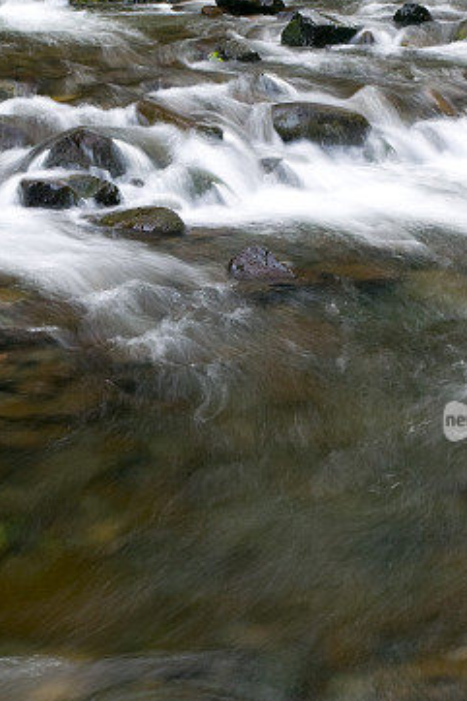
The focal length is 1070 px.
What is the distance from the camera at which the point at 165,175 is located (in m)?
6.69

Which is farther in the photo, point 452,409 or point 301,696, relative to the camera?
point 452,409

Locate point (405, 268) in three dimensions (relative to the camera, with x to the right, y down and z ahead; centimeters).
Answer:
(91, -43, 569)

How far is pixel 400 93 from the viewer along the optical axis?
8.10m

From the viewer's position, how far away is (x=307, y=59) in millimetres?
9204

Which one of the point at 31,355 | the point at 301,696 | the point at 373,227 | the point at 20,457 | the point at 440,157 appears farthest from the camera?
the point at 440,157

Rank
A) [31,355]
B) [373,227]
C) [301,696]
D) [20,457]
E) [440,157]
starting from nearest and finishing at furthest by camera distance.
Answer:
[301,696], [20,457], [31,355], [373,227], [440,157]

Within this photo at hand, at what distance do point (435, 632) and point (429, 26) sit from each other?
8281 millimetres

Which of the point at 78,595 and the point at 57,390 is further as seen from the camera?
the point at 57,390

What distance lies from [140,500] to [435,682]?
4.20ft

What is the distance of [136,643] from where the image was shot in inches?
114

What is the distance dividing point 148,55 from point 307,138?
227cm

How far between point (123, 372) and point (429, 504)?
1.53 metres

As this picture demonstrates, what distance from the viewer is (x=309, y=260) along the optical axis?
227 inches

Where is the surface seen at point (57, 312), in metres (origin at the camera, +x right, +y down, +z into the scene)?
(-0.82, -0.17, 5.01)

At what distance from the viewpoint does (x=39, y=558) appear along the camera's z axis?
10.7ft

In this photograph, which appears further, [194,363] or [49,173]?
[49,173]

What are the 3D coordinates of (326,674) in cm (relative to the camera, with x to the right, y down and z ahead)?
(24, 85, 276)

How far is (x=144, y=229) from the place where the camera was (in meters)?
5.96

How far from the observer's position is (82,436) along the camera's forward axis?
397 cm

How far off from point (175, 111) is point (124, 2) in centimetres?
414

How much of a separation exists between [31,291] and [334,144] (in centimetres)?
288

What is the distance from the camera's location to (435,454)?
3.94m
